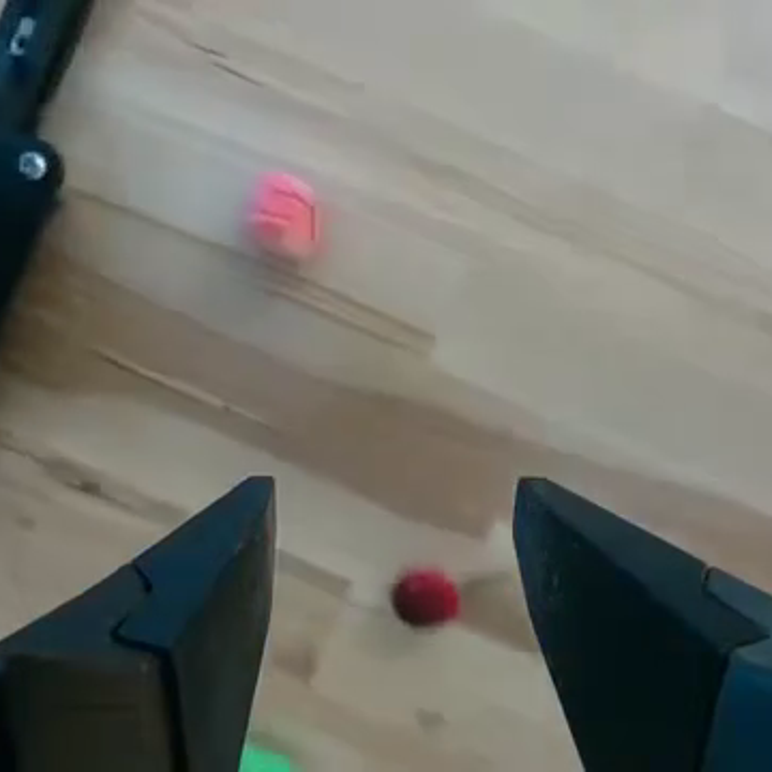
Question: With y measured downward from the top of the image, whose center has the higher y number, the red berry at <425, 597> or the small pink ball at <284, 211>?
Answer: the red berry

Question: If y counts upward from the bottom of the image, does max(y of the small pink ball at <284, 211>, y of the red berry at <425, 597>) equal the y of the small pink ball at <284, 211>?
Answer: yes

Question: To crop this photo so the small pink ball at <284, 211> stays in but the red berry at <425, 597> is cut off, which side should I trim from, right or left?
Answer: right

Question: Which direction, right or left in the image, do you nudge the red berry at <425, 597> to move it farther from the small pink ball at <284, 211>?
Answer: right

